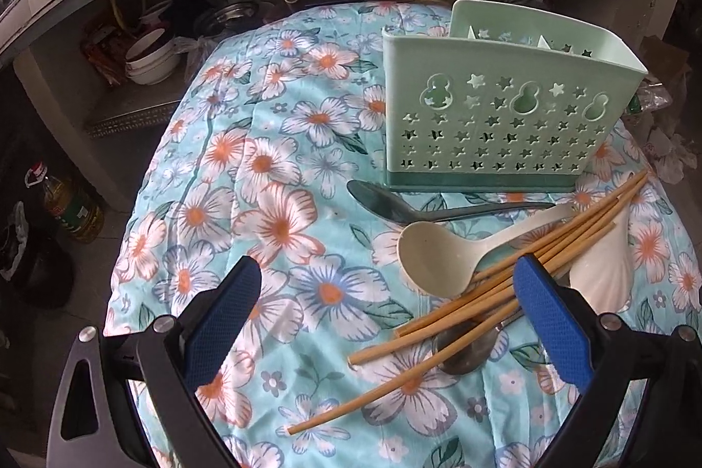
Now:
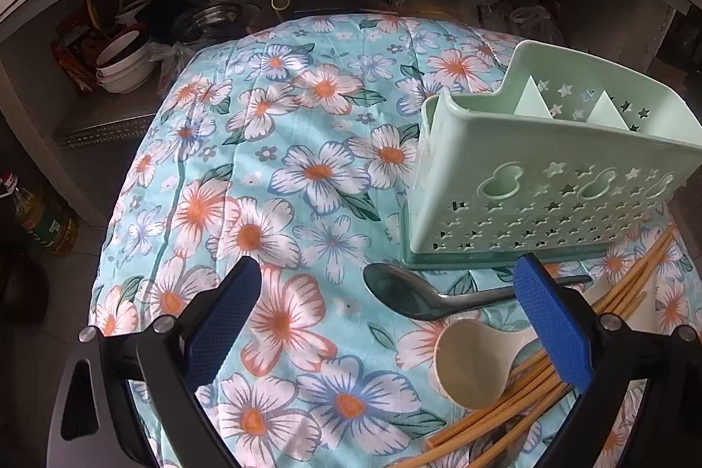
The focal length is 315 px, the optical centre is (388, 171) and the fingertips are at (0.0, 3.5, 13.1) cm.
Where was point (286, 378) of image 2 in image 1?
[281, 270]
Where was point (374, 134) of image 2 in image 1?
[366, 92]
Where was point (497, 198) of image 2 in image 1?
[439, 109]
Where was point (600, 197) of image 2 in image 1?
[534, 113]
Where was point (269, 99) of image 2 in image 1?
[282, 71]
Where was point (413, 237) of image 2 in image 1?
[388, 158]
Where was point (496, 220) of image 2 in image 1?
[448, 135]
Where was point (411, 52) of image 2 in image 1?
[401, 30]
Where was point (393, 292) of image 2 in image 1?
[371, 199]
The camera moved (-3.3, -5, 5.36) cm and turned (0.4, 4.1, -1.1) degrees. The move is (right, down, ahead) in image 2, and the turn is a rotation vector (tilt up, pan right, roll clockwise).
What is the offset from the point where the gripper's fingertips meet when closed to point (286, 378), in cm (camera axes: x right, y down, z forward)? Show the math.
Match in image 1: (281, 270)
Lens distortion: too large to triangulate
Depth ~ 14.6 cm
Right of the camera ~ -5.9 cm
Down from the camera ~ 11.9 cm
Offset = (right, down, depth) - fingertips = (-5.9, 11.9, 14.6) - (0.0, 3.5, 13.1) = (-5.9, 8.4, 1.5) cm
Between the fingers? no
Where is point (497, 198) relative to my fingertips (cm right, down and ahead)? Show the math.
Match in image 1: (439, 109)
Lens distortion: small
Without the rotation = (439, 109) rotated by (-0.4, -4.1, 1.1) degrees = (417, 113)
Disparity in y = 113 - 198 = -85 px
Pixels from centre = 113 - 171 = -58 px
Depth = (focal length * move down - pixels from centre * move ahead) / disparity = (315 * (-5) - (-58) * 5.36) / (-85) = (-1575 - (-310.88)) / (-85) = -1264.12 / (-85) = 14.9 cm
Right of the camera ~ 5.4 cm
Down from the camera ~ 1.3 cm
Offset = (right, down, depth) - fingertips = (5.4, 1.3, 14.9) - (0.0, 3.5, 13.1) = (5.4, -2.2, 1.8) cm
Between the fingers? no
